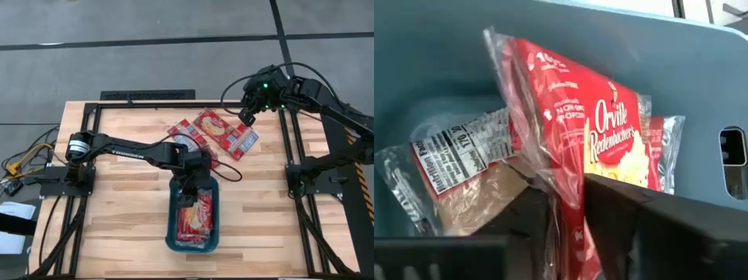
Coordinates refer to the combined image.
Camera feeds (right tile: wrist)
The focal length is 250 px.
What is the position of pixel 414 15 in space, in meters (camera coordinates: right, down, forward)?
(-0.056, -0.048, 0.092)

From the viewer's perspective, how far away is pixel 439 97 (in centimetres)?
16.7

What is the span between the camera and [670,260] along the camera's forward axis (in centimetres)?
4.4

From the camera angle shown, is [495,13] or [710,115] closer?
[495,13]

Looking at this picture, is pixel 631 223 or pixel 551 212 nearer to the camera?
pixel 631 223

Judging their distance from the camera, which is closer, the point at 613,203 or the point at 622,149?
the point at 613,203

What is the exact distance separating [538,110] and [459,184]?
3.00 inches

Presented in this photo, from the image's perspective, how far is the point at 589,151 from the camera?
0.11 meters

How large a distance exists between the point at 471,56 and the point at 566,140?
8.3 cm

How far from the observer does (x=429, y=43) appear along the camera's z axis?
4.41 inches

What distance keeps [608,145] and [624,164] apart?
0.02 metres

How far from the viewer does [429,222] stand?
139 mm

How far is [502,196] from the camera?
138 millimetres

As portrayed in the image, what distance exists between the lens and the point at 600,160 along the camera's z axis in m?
0.12

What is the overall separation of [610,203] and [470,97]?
0.14 meters

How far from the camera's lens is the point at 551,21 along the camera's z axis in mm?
120

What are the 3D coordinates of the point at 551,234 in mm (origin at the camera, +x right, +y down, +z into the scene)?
(-3, 34, 89)
